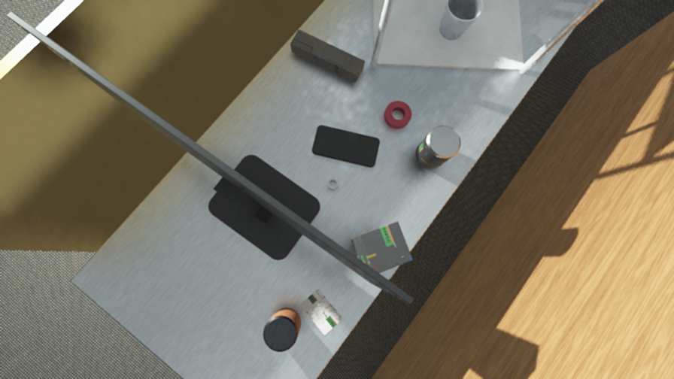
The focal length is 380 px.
**Question:** What is the range offset of the phone at [345, 146] behind the box at [383, 247]?
**Answer:** 23.3 centimetres

**Question:** Could you check which is nearer to the camera, pixel [98, 77] or pixel [336, 220]?
**Answer:** pixel [98, 77]

**Question:** What's the camera's distance to the can at [282, 329]?
**Answer:** 71.4 centimetres

**Question:** Compute the norm of the vector from the phone at [345, 146] to pixel [297, 322].
**Answer:** 41.1 centimetres

**Question:** Estimate the camera's range to the cup at [462, 11].
**Answer:** 93.6 centimetres

**Question:** Depth reading at pixel [499, 150]?
**Answer:** 184.6 centimetres

